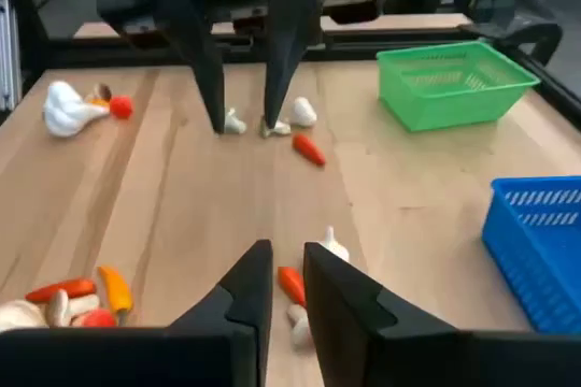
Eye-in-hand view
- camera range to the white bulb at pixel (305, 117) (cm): 41.9
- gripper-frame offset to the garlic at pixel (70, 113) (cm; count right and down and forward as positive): [-22.6, -0.3, 31.2]
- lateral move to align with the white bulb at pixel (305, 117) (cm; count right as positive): 4.7
